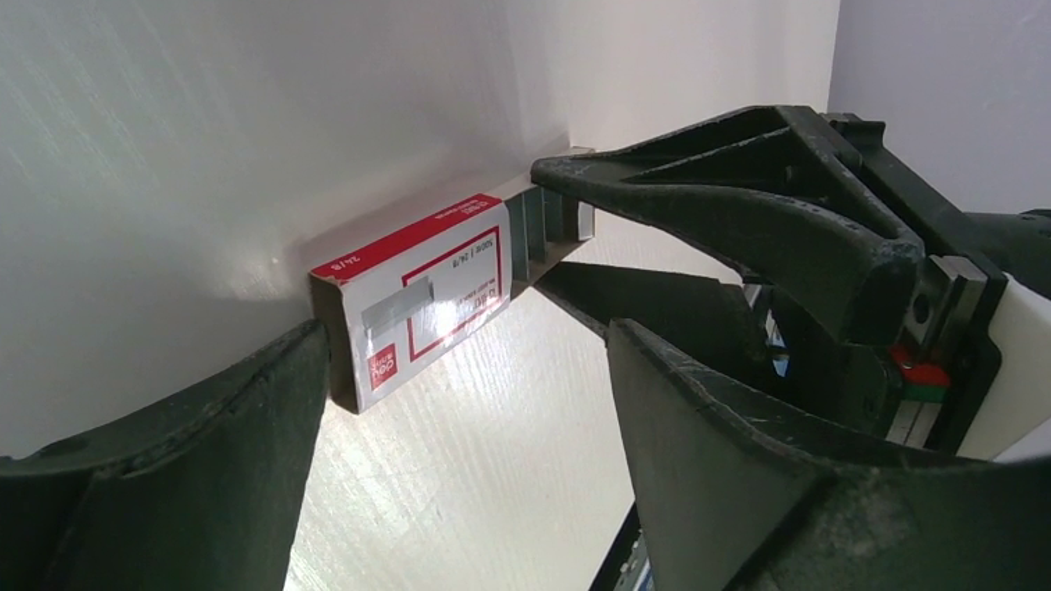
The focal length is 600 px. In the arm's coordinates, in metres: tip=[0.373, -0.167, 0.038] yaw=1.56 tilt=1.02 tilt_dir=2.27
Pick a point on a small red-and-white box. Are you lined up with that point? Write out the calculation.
Small red-and-white box: at (428, 292)
Going straight down, the gripper lands at: (411, 315)
Gap right in the picture: about 0.007 m
Gap up in the picture: about 0.004 m
Picture right, in the arm's axes = (cos(yaw), sin(yaw)) = (cos(1.56), sin(1.56)) = (0.011, 1.000)
Picture up, in the arm's axes = (-sin(yaw), cos(yaw)) = (-1.000, 0.011)
Move = gap right * picture right + gap up * picture up = 0.007 * (0.011, 1.000) + 0.004 * (-1.000, 0.011) = (-0.004, 0.007) m
New position = tip + move = (0.373, -0.167) + (-0.004, 0.007) = (0.369, -0.160) m
Distance to move = sqrt((-0.004)^2 + 0.007^2) = 0.008 m
Lined up (within 0.02 m)? 0.008 < 0.02, so yes
